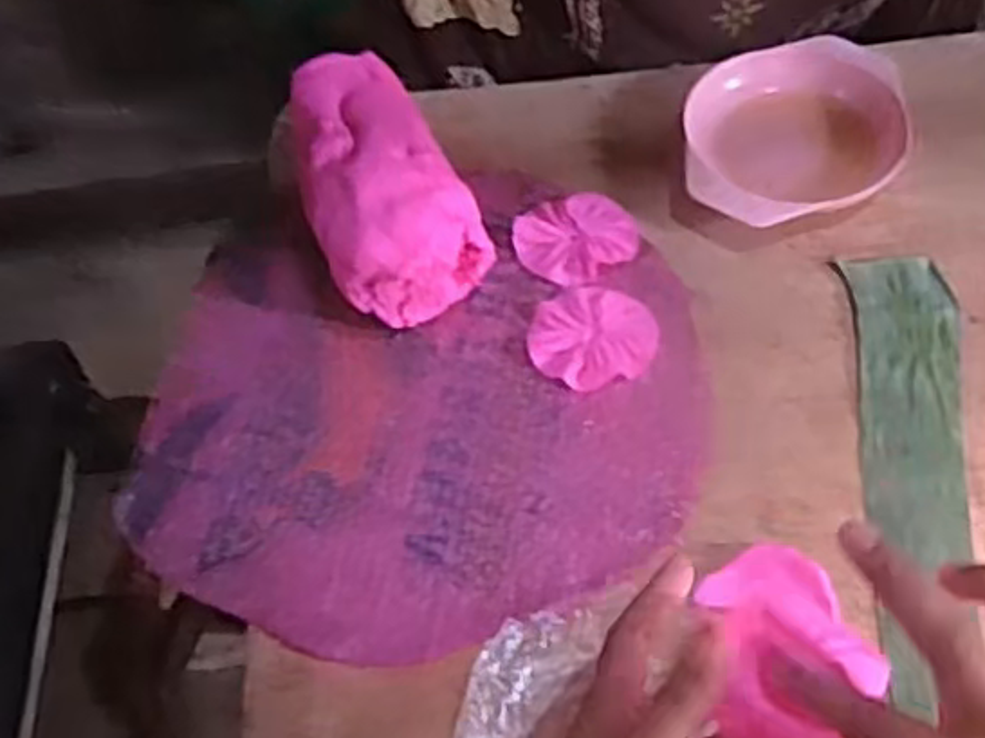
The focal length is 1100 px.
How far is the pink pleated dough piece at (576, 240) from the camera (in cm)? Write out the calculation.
Edges: (510, 238), (642, 238)
Physical size ≈ 8.4 cm
Size in the image = 642 - 510 = 132 px
Depth = focal length * physical size / size in the image = 1100 * 8.4 / 132 = 70.0 cm
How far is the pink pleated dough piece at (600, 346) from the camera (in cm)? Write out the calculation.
Edges: (525, 339), (660, 339)
Physical size ≈ 8.0 cm
Size in the image = 660 - 525 = 135 px
Depth = focal length * physical size / size in the image = 1100 * 8.0 / 135 = 65.2 cm
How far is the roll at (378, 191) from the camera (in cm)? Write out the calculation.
Edges: (312, 59), (441, 316)
Physical size ≈ 17.8 cm
Size in the image = sqrt((441 - 312)^2 + (316 - 59)^2) = 288 px
Depth = focal length * physical size / size in the image = 1100 * 17.8 / 288 = 68.0 cm
